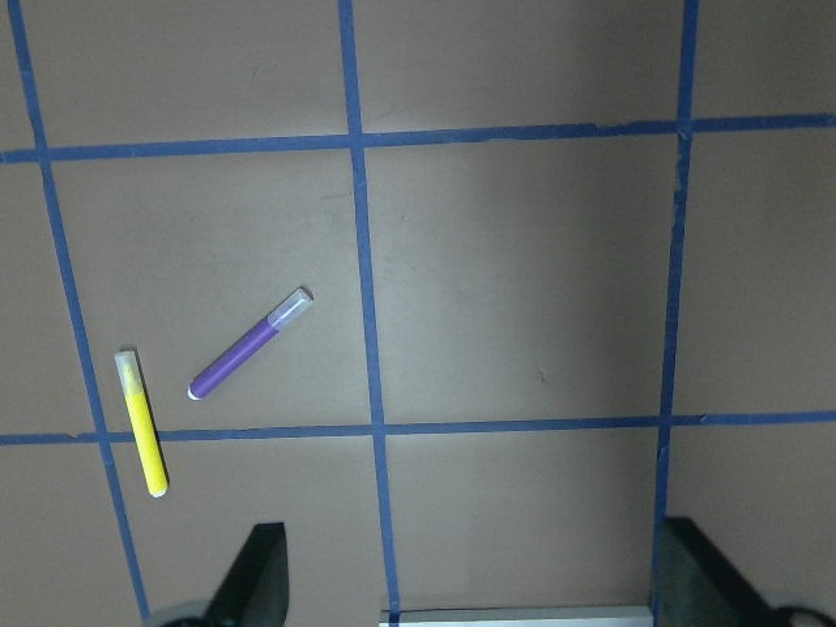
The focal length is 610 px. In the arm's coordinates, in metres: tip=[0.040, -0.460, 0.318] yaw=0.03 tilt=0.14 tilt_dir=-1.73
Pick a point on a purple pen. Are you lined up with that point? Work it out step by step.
Purple pen: at (268, 327)
Spot straight below the gripper: (450, 285)
Offset right in the image ≈ -0.147 m
Offset up in the image ≈ -0.032 m
Image right, in the arm's axes = (cos(yaw), sin(yaw)) = (cos(0.03), sin(0.03)) = (1.000, 0.030)
Image up, in the arm's axes = (-sin(yaw), cos(yaw)) = (-0.030, 1.000)
Move = offset right × image right + offset up × image up = -0.147 × (1.000, 0.030) + (-0.032) × (-0.030, 1.000) = (-0.146, -0.036) m
Goal = tip + move = (0.040, -0.460) + (-0.146, -0.036) = (-0.106, -0.496) m
Length of the move = √((-0.146)² + (-0.036)²) = 0.150 m
Lined up (within 0.02 m)? 0.150 ≥ 0.02, so no
